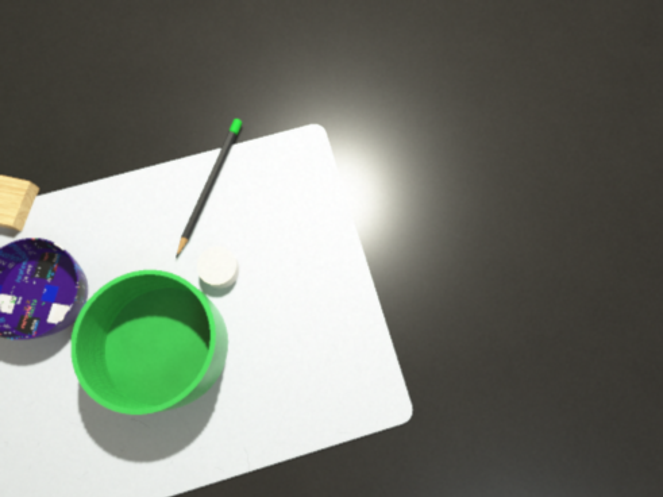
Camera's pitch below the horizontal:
74°
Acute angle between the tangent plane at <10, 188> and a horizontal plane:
0°
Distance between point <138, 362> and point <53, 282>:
0.110m
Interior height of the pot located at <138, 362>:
0.049m
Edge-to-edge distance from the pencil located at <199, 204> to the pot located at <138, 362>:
0.024m
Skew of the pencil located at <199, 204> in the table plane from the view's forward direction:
24°
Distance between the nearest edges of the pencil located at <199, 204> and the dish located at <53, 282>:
0.079m
